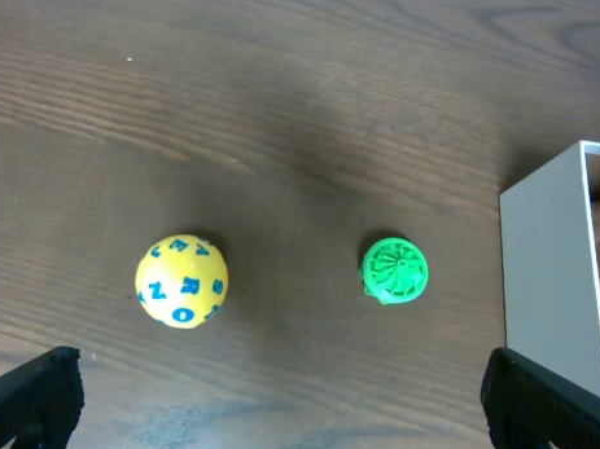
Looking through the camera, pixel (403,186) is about 39.0 cm away.
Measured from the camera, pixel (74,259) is 32.9 cm away.
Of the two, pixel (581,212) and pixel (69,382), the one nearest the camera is pixel (69,382).
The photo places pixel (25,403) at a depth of 7.4 cm.
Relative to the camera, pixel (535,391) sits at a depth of 8.0 cm.
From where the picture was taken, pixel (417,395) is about 33.2 cm away.
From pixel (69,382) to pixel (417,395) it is 29.8 cm.
